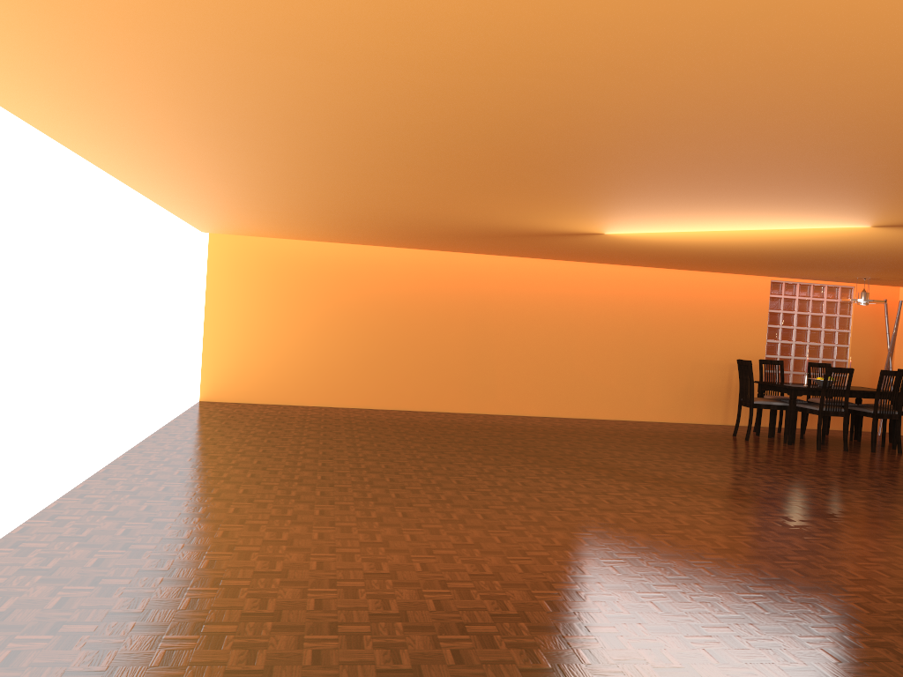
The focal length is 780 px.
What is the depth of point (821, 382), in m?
8.017
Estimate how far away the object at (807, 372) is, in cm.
792.9
